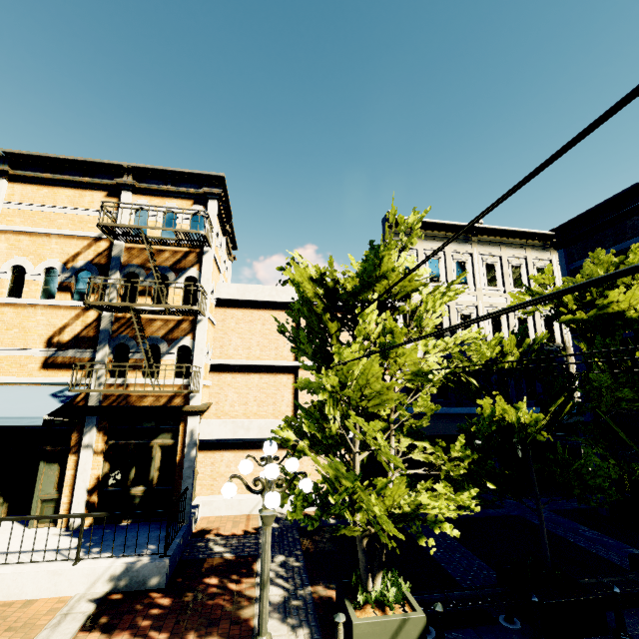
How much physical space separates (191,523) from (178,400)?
3.85 m

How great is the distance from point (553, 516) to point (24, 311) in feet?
65.4

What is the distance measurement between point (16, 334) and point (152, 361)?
178 inches

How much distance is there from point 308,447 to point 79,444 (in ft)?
26.3

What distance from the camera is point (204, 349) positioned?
11.0 m

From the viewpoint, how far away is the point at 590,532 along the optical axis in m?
10.6

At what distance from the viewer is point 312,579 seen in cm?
789

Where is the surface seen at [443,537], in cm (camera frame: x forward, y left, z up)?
(1016, -395, -693)

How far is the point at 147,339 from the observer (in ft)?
35.4

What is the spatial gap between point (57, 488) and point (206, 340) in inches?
242

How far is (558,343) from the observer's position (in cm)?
1742

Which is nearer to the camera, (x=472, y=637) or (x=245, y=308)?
(x=472, y=637)

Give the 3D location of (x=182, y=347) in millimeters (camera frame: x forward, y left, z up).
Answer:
(11086, 4763, -987)

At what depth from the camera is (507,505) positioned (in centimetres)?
1304

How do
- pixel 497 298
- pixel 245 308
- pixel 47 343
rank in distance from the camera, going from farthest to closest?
pixel 497 298, pixel 245 308, pixel 47 343

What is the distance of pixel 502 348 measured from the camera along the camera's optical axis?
7730 millimetres

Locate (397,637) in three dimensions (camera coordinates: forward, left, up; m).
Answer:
(5.48, -1.34, -5.45)

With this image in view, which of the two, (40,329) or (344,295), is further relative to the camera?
(40,329)

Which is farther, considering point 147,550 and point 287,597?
point 147,550

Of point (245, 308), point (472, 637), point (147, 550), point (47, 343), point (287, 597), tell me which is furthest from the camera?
point (245, 308)

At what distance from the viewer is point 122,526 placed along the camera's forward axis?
374 inches

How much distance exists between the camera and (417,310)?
7.08 metres

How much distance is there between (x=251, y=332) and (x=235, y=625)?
9398mm
